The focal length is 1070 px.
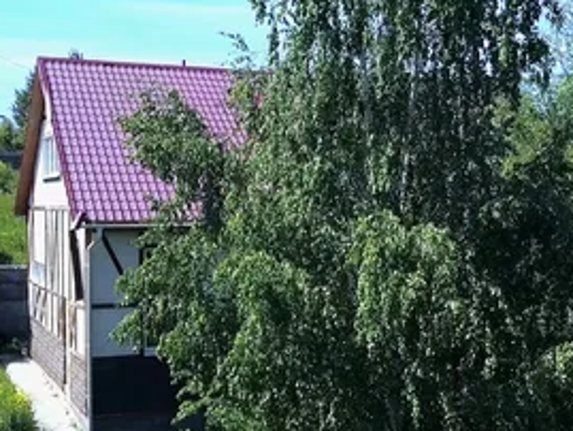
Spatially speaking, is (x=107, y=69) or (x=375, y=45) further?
(x=107, y=69)

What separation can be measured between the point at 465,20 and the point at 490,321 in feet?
7.26

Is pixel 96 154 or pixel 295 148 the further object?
pixel 96 154

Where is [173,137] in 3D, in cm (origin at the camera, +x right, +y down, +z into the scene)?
(-92, -64, 881)

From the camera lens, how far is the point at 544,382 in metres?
7.24

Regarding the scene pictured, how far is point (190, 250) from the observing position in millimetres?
8535

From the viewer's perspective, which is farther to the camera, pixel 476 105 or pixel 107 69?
pixel 107 69

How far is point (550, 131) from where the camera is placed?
8.94 metres

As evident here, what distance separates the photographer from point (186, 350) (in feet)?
27.5

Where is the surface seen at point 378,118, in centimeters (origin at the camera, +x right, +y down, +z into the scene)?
(69, -73, 808)

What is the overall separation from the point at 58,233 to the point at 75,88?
2.46 metres

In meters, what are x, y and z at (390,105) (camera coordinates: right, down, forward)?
(0.79, -0.83, 8.07)

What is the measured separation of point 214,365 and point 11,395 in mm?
7406

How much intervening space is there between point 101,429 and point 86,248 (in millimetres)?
2425

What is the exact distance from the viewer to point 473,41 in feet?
26.2

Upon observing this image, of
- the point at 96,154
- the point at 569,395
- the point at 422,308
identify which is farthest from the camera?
the point at 96,154

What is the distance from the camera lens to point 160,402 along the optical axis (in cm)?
1469

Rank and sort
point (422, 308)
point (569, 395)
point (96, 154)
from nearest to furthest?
point (422, 308) < point (569, 395) < point (96, 154)

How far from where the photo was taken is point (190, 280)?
8429 mm

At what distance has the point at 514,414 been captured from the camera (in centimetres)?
735

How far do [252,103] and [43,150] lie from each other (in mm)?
10206

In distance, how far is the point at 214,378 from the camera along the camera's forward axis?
336 inches

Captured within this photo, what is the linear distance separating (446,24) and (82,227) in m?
7.51
